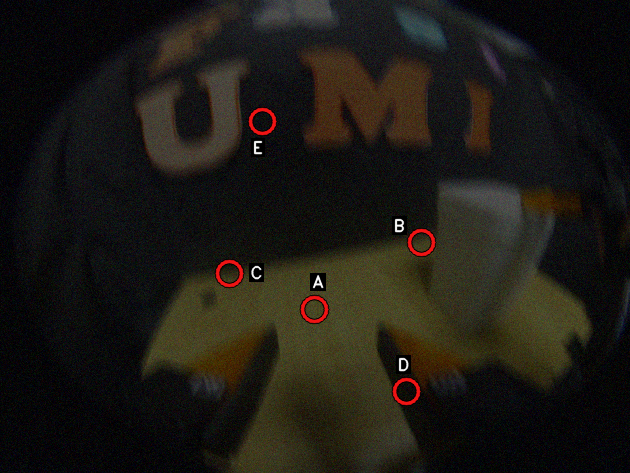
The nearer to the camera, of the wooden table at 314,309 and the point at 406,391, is the point at 406,391.
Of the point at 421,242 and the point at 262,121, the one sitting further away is the point at 421,242.
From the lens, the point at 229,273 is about 23.8 inches away.
